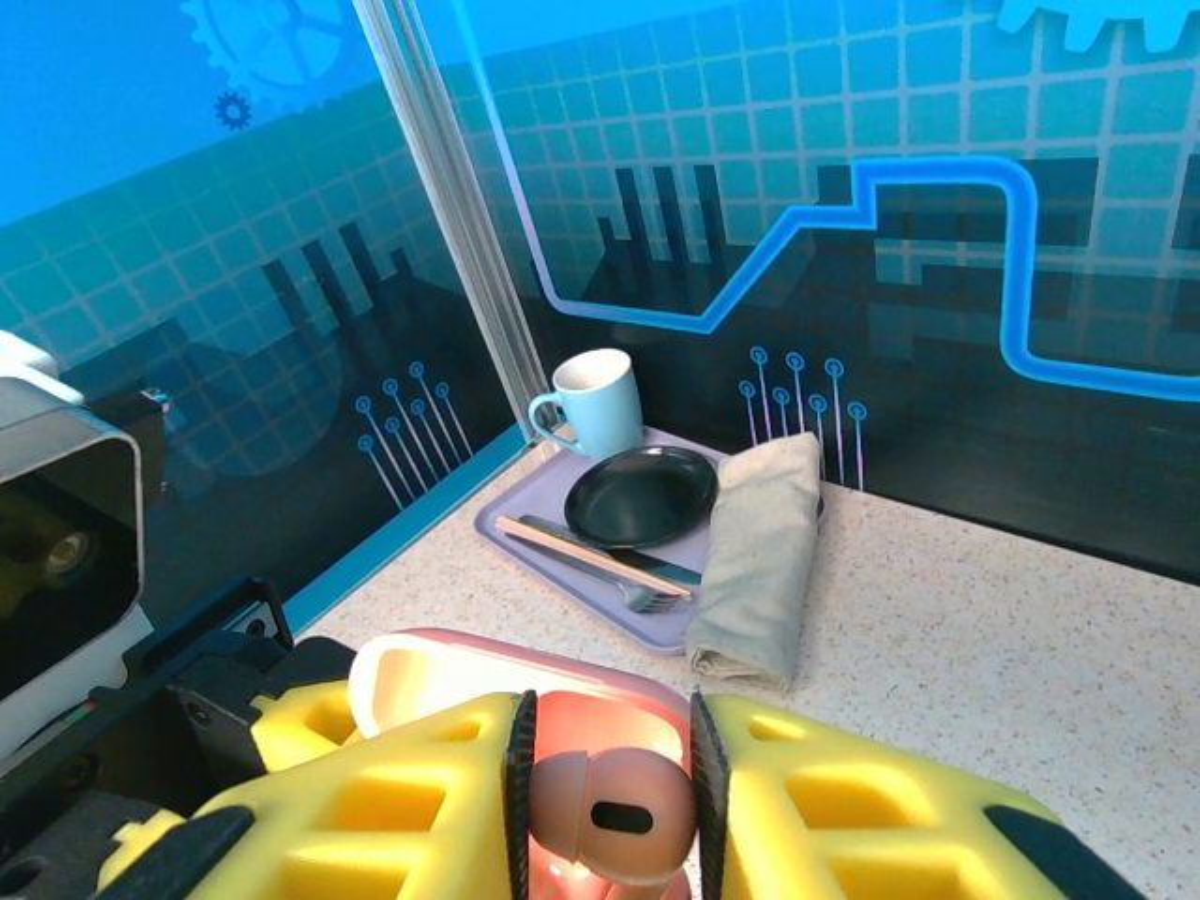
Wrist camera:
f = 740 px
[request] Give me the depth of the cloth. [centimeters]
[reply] roughly 52.6 centimetres
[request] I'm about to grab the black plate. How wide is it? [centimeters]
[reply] roughly 14.8 centimetres
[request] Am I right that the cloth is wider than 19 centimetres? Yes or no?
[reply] no
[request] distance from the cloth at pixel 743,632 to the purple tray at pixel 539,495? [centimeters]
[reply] roughly 31.6 centimetres
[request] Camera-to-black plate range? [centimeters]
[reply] roughly 72.2 centimetres
